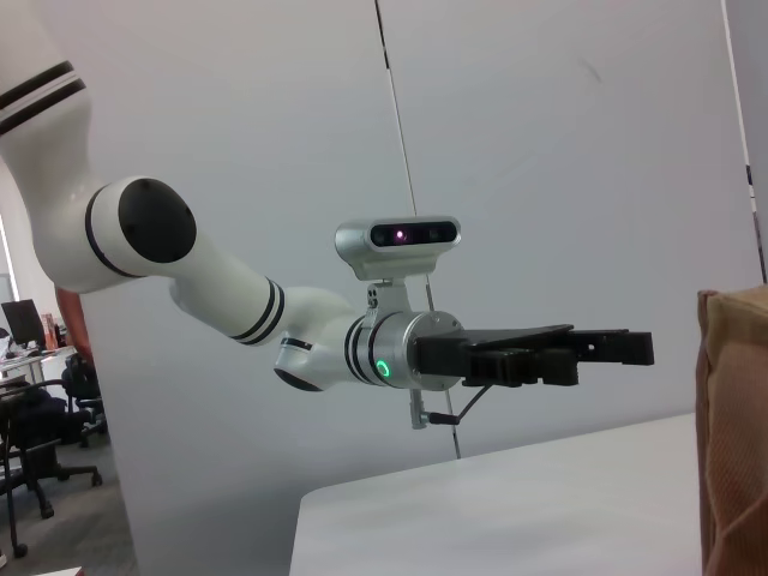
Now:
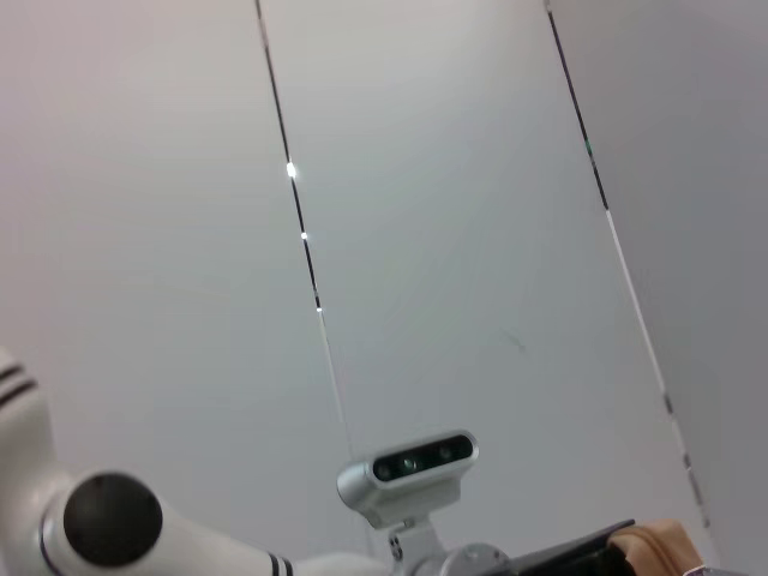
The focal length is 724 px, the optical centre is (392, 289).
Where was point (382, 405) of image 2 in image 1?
[445, 136]
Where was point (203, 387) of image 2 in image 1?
[264, 112]
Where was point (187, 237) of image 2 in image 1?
out of view
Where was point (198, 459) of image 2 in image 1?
[264, 184]
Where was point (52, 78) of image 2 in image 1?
out of view
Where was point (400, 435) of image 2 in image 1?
[463, 166]
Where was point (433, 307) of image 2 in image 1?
[504, 31]
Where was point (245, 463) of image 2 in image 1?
[309, 190]
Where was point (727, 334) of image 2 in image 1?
out of view
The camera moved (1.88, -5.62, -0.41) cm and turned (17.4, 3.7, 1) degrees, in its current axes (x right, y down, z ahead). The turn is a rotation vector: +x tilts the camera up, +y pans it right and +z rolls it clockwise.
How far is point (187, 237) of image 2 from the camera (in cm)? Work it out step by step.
Same point in image 1: out of view, so can't triangulate
Depth by eye ≈ 89.6 cm
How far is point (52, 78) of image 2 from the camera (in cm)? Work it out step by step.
Same point in image 1: out of view, so can't triangulate
Depth by eye ≈ 92.2 cm
